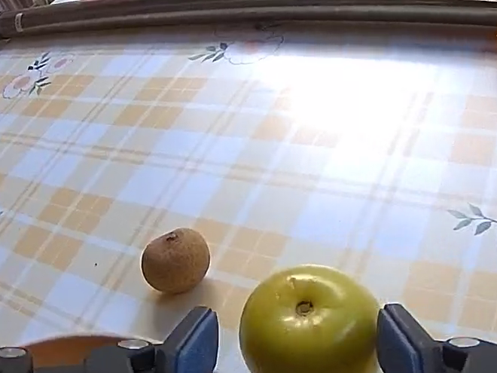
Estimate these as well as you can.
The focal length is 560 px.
(1) Tell me how wide the brown fruit @ x=176, y=259 is. I need it in inches. Roughly is fine. Write numbers in words.
Solution: one inch
(2) How far into the scene is the big yellow fruit @ x=306, y=334, counting from the camera in inches? Roughly is fine. Write numbers in words.
Solution: five inches
(3) Roughly how far is the brown fruit @ x=176, y=259 from the big yellow fruit @ x=306, y=334 in the actual scene in inches? Roughly is fine. Write numbers in words.
Solution: four inches
